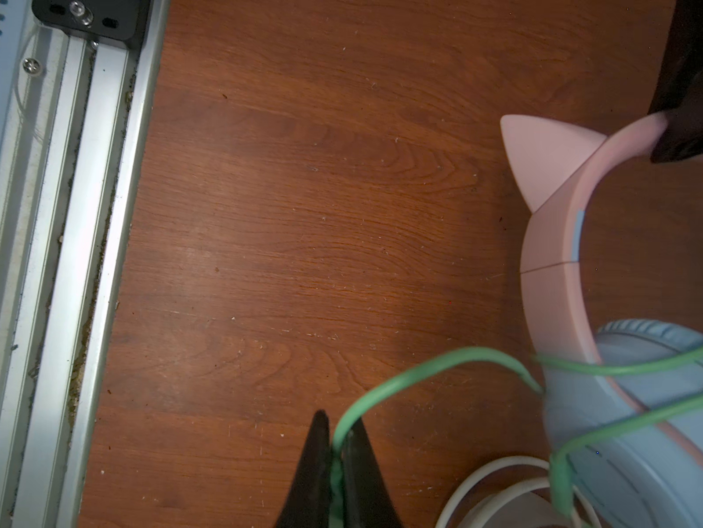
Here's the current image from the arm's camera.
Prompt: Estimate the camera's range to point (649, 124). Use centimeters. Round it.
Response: 15

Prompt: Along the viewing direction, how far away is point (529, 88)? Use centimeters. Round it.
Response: 27

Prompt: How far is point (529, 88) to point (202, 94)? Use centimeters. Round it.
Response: 28

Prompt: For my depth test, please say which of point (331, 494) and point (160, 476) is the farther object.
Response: point (160, 476)

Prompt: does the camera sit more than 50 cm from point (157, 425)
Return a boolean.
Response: False

